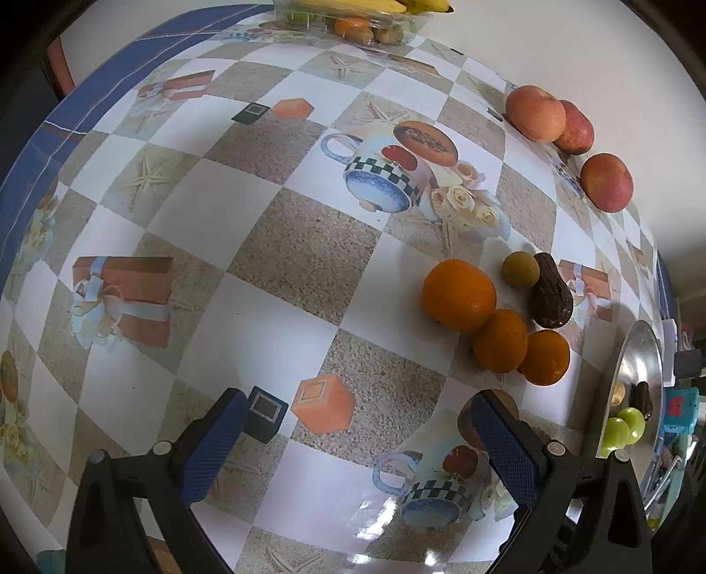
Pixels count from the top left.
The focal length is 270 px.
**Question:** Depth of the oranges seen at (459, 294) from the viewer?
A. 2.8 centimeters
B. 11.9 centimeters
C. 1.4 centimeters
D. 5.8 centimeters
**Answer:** B

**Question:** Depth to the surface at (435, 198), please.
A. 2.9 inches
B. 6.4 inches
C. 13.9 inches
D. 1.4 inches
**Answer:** B

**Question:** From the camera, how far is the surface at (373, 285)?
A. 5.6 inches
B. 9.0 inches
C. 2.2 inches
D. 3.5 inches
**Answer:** A

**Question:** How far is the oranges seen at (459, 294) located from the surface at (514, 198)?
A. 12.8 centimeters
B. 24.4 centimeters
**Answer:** A

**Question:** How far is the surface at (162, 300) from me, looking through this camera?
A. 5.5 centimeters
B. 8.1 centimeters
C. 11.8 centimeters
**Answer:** C

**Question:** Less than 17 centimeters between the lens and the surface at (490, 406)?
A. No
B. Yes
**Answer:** B

